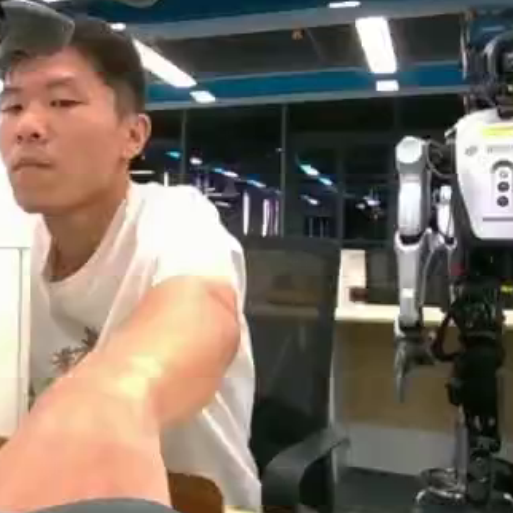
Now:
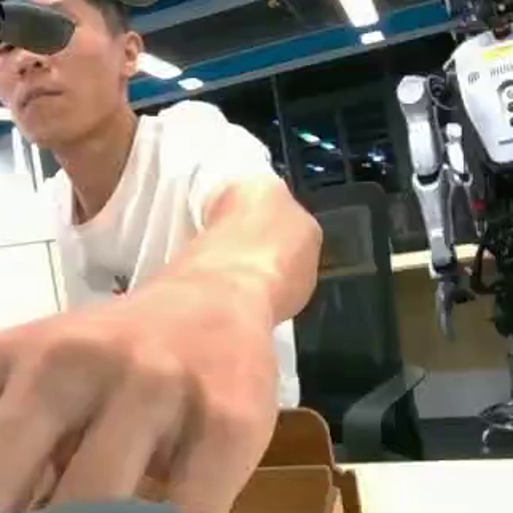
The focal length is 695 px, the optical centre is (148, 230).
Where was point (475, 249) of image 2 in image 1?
[442, 316]
